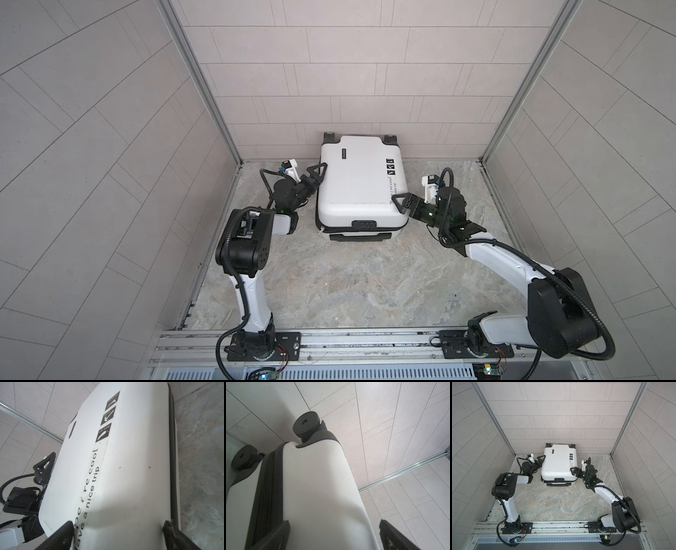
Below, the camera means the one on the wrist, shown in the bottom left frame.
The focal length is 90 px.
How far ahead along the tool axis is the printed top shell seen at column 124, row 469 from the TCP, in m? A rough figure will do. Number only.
0.02
